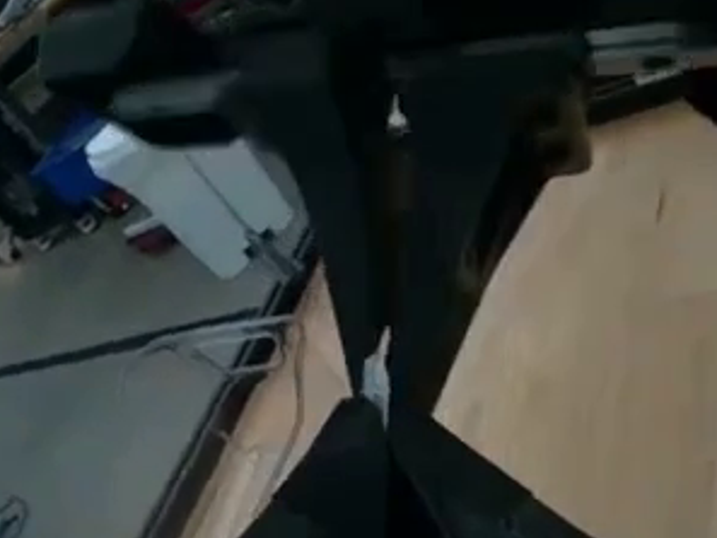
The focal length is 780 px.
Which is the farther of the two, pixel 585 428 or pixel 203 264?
pixel 203 264

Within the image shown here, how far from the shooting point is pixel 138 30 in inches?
7.09

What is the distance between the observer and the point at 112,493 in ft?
7.095

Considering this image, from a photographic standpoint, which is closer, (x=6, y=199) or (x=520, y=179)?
(x=520, y=179)

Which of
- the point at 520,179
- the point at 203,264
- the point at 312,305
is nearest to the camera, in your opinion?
the point at 520,179

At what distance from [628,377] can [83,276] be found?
354.3 centimetres

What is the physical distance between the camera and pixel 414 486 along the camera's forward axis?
0.079 m

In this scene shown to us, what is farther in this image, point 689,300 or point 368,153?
point 689,300

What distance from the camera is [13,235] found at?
4.524m

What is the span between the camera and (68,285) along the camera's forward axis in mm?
3678

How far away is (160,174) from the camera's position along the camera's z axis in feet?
8.172

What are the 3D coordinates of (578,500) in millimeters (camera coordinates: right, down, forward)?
(105, 112, 379)

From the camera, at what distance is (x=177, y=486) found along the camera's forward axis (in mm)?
551

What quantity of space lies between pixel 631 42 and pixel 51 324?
357.8 centimetres

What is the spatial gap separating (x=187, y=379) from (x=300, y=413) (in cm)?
190.6

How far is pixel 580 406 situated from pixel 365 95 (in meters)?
0.294

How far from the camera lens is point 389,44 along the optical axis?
17.1 centimetres

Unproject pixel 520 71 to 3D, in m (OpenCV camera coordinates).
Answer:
(0.030, -0.037, 0.149)

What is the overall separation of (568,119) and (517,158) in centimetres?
1.3

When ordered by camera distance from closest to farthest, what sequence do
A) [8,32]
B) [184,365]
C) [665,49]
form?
[665,49] < [184,365] < [8,32]

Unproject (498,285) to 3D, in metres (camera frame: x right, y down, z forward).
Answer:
(0.094, 0.012, 0.536)

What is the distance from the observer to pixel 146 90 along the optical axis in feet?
0.631

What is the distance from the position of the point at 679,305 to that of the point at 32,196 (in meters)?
4.159
